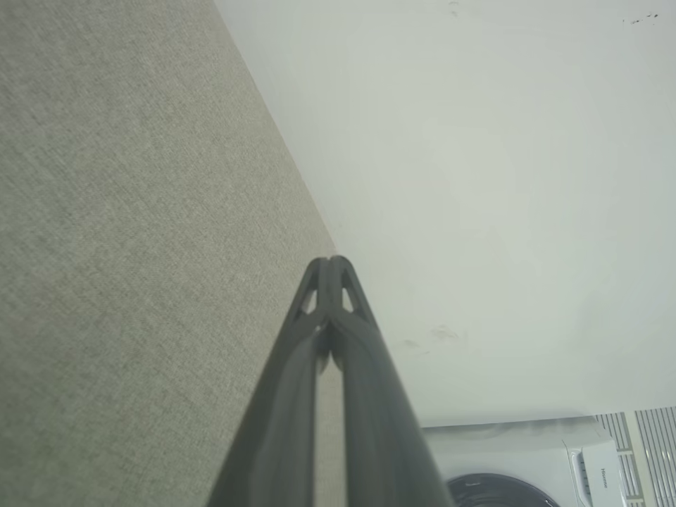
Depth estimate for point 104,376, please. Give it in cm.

15.5 cm.

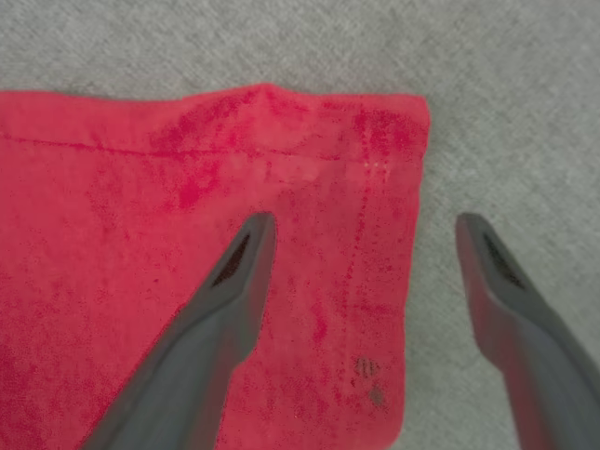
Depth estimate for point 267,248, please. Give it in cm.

10.2 cm.

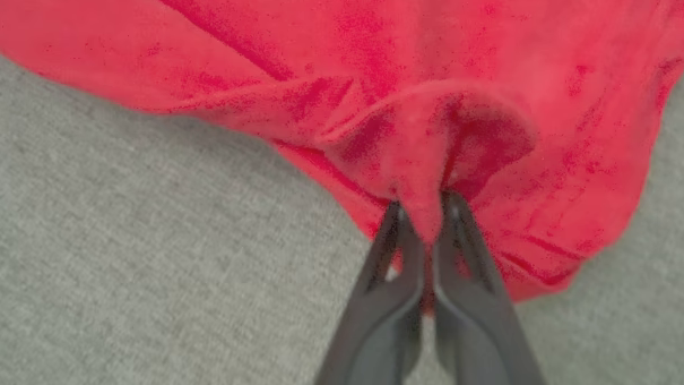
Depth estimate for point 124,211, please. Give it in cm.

16.8 cm.

